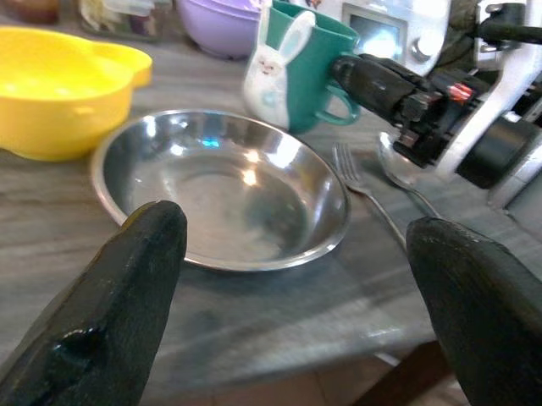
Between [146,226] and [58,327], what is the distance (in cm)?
3.0

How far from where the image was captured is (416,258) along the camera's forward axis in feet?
0.313

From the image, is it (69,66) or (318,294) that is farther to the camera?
(69,66)

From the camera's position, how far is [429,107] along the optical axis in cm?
20.9

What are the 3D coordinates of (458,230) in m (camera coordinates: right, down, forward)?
(0.045, 0.007, 0.083)

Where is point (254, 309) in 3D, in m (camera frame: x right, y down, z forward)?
(-0.010, 0.057, 0.182)

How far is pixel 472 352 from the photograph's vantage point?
71 mm

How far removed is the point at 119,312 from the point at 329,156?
292 millimetres

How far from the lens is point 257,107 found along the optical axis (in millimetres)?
284

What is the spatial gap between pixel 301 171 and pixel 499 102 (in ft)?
0.435

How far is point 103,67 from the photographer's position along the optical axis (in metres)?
0.251

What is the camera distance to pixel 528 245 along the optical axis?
315 mm

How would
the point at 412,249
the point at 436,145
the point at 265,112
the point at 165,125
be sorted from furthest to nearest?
1. the point at 265,112
2. the point at 165,125
3. the point at 436,145
4. the point at 412,249

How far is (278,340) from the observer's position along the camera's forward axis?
173 mm

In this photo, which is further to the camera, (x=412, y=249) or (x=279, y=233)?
(x=279, y=233)

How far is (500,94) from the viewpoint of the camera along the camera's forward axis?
0.192 meters

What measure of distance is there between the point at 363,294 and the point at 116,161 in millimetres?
172

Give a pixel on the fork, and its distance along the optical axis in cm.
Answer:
(353,181), 30.9 cm
